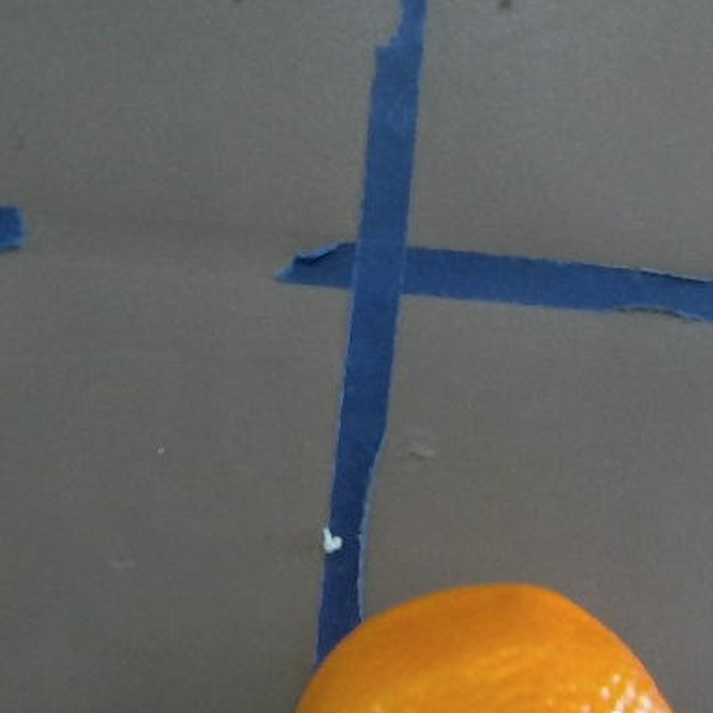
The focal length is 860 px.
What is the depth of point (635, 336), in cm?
18.4
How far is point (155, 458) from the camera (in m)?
0.178
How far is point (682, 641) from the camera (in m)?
0.182
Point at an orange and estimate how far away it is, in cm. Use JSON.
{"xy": [484, 676], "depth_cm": 13.8}
